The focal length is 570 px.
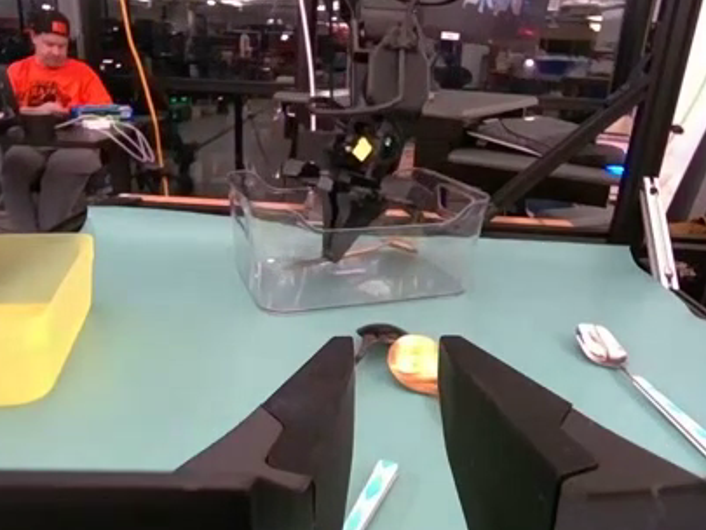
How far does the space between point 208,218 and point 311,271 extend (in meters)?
0.322

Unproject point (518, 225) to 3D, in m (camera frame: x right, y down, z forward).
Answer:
(0.234, -0.056, 0.804)

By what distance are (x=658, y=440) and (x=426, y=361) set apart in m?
0.167

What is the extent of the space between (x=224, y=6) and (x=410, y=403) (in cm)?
340.3

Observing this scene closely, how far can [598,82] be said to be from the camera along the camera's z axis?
11.872 ft

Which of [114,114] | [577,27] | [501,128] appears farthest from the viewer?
[577,27]

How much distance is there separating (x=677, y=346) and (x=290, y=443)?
555 millimetres

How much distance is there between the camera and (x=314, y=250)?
1.715ft

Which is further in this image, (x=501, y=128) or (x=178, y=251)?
(x=501, y=128)

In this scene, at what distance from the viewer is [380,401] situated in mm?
413

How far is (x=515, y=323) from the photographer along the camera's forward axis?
1.805 feet

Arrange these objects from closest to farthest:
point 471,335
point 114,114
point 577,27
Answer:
point 471,335, point 114,114, point 577,27

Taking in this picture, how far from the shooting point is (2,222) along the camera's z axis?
10.653 ft

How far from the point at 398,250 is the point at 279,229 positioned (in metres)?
0.121

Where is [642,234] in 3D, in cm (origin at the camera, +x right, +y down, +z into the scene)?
(38.1, -4.0, 74.9)

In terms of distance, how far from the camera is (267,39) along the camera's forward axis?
339.9cm

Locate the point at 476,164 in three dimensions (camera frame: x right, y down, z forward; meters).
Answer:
(0.235, -0.191, 1.081)

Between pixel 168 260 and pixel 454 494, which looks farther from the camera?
pixel 168 260

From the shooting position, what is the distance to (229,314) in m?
0.529

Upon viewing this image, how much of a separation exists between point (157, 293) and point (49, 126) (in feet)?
5.811

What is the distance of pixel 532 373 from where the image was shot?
464 mm

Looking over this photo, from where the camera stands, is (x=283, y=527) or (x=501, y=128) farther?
(x=501, y=128)

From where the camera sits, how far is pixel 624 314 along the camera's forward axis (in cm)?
58.4
